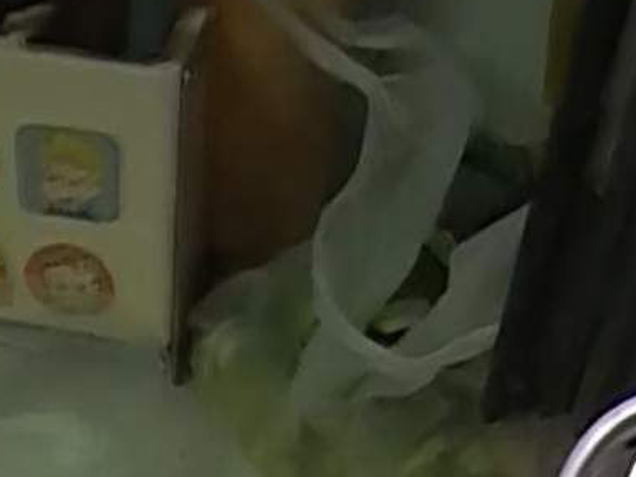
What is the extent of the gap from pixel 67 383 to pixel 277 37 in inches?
10.52

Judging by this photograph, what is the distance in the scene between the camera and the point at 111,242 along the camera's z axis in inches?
27.89

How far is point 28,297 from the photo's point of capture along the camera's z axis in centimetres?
74.6

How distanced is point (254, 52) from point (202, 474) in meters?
0.260

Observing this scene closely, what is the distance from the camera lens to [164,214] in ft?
2.300

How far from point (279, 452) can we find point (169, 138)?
200mm

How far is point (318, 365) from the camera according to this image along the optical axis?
62.8 centimetres

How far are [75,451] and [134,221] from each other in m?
0.155

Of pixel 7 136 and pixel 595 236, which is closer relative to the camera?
pixel 595 236

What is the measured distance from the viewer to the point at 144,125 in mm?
657

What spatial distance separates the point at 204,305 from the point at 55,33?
0.673 feet

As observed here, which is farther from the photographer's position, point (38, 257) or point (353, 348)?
point (38, 257)

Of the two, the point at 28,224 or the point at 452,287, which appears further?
the point at 28,224

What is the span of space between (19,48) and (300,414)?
266 mm

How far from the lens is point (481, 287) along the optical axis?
605 mm

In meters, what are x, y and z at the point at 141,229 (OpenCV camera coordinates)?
(-0.106, -0.005, 0.702)

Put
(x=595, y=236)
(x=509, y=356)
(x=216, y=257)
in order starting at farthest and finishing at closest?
(x=216, y=257) → (x=509, y=356) → (x=595, y=236)

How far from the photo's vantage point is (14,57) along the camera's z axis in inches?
25.74

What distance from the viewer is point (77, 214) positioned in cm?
69.5

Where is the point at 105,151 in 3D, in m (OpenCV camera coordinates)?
(-0.121, -0.049, 0.665)

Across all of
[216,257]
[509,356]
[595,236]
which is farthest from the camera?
[216,257]

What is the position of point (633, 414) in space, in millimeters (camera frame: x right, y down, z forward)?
(138, 77, 518)

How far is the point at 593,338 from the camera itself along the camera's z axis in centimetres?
56.7
